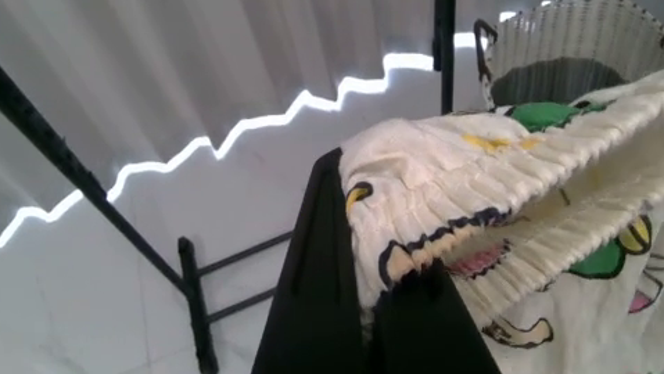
- What's the distance from my viewpoint to point (176, 207)?
- ~4.5 feet
- What's the distance from my viewpoint to point (132, 150)?
- ~5.0 feet
- What's the distance from my viewpoint to point (32, 67)?
- ~3.9 feet
- What's the distance from my viewpoint to point (255, 137)?
- ~4.9 feet
